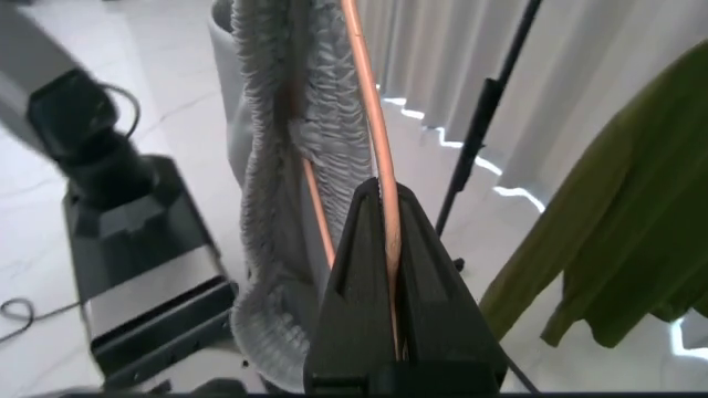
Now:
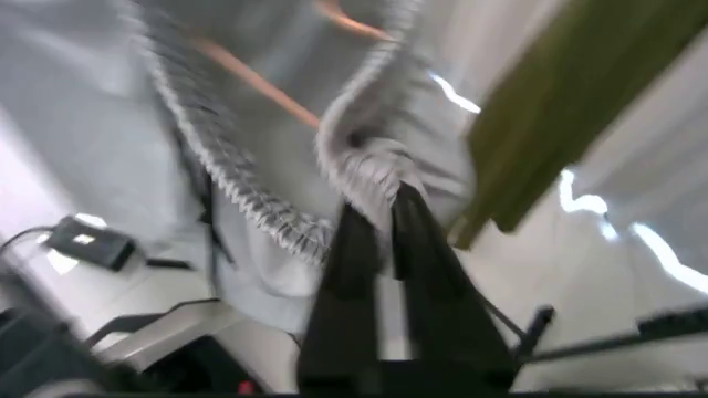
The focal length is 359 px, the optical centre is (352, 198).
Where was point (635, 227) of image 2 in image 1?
out of view
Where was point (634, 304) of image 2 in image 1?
out of view
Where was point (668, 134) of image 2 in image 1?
out of view
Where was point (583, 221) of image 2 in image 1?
[706, 376]
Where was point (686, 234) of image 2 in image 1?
out of view
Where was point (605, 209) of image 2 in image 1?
out of view
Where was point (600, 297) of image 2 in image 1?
out of view
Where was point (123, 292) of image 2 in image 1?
hidden
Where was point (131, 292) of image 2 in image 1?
hidden
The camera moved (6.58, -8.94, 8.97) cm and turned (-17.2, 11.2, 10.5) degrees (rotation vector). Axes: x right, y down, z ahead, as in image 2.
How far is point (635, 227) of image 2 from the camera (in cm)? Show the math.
In image 1: out of view, so can't triangulate
Depth ~ 121.3 cm
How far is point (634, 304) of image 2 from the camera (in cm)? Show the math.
In image 1: out of view, so can't triangulate
Depth ~ 113.2 cm
